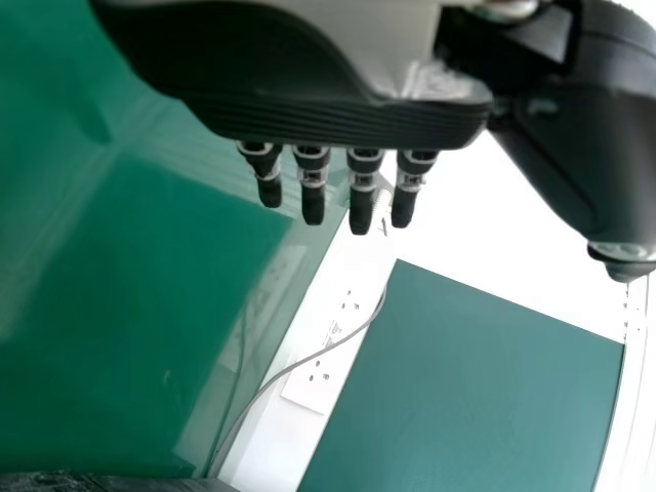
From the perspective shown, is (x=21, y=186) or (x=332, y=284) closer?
(x=21, y=186)

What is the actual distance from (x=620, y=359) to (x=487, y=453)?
29.2 centimetres

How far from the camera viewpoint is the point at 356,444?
1.692 ft

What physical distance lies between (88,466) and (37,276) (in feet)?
0.47

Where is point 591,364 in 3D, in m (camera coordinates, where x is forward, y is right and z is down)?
(0.565, 0.420, 0.212)

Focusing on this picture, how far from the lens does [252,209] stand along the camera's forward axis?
0.36 metres

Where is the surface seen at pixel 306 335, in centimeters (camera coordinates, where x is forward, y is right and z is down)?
(56.0, -4.2, 14.1)

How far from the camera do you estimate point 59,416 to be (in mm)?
177

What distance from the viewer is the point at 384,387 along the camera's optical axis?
55.0 cm

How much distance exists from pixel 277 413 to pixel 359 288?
0.22 meters

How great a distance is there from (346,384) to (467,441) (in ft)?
0.65

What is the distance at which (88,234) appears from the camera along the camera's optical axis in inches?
7.07

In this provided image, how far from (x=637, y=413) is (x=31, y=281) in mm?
799

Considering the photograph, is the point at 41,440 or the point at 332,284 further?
the point at 332,284

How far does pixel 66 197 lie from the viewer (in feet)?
0.53

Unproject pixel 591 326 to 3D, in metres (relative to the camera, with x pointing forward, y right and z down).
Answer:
(0.593, 0.433, 0.154)

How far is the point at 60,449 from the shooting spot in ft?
0.58

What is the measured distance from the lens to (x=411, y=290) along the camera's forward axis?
612mm

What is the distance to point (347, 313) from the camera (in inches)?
23.03

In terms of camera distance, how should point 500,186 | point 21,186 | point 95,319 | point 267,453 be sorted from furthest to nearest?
point 500,186, point 267,453, point 95,319, point 21,186

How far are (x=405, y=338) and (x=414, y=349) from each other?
0.067 ft

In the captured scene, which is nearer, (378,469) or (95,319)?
(95,319)

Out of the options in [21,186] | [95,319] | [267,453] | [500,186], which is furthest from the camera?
[500,186]
